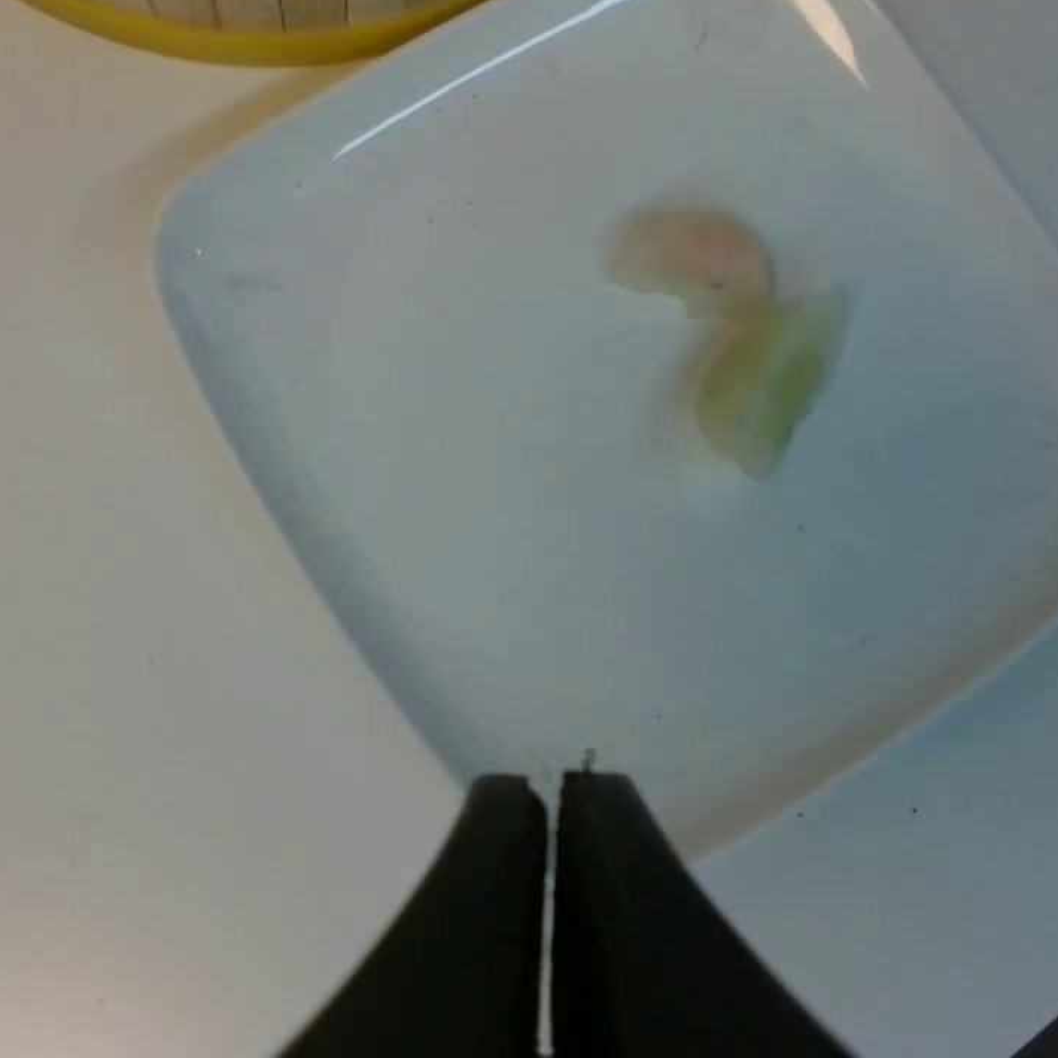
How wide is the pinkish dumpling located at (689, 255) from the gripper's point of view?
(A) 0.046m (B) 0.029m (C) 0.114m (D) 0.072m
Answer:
B
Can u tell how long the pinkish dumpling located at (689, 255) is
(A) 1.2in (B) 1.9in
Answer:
B
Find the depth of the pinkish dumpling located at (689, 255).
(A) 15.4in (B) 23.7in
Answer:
A
